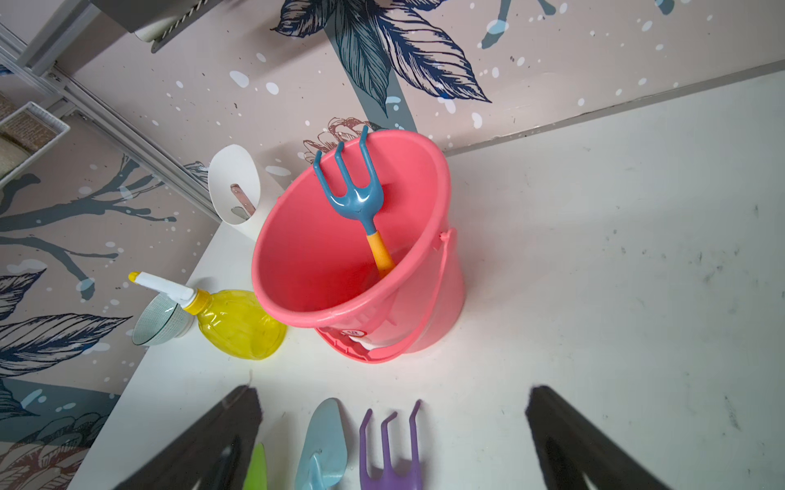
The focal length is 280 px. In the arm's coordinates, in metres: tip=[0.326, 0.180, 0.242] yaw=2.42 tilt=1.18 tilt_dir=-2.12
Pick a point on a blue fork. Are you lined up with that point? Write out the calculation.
Blue fork: pixel (358, 206)
Where the gripper would land if lowered straight down: (491, 452)
Gap right in the picture ≈ -0.088 m
Gap up in the picture ≈ 0.215 m
Picture right, in the arm's axes = (cos(yaw), sin(yaw)) = (cos(2.42), sin(2.42)) = (-0.751, 0.661)
Picture up, in the arm's axes = (-sin(yaw), cos(yaw)) = (-0.661, -0.751)
Move = gap right × picture right + gap up × picture up = -0.088 × (-0.751, 0.661) + 0.215 × (-0.661, -0.751) = (-0.076, -0.220) m
Target = tip + move = (0.326, 0.180) + (-0.076, -0.220) = (0.250, -0.040) m
Length of the move = √((-0.076)² + (-0.220)²) = 0.233 m
Lined up (within 0.02 m)? 0.233 ≥ 0.02, so no
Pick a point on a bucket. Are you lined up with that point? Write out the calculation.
Bucket: pixel (388, 320)
Where the gripper would land if lowered straight down: (491, 452)
Gap right in the picture ≈ -0.054 m
Gap up in the picture ≈ 0.083 m
Picture right, in the arm's axes = (cos(yaw), sin(yaw)) = (cos(2.42), sin(2.42)) = (-0.751, 0.661)
Picture up, in the arm's axes = (-sin(yaw), cos(yaw)) = (-0.661, -0.751)
Move = gap right × picture right + gap up × picture up = -0.054 × (-0.751, 0.661) + 0.083 × (-0.661, -0.751) = (-0.014, -0.098) m
Target = tip + move = (0.326, 0.180) + (-0.014, -0.098) = (0.312, 0.082) m
Length of the move = √((-0.014)² + (-0.098)²) = 0.099 m
Lined up (within 0.02 m)? 0.099 ≥ 0.02, so no
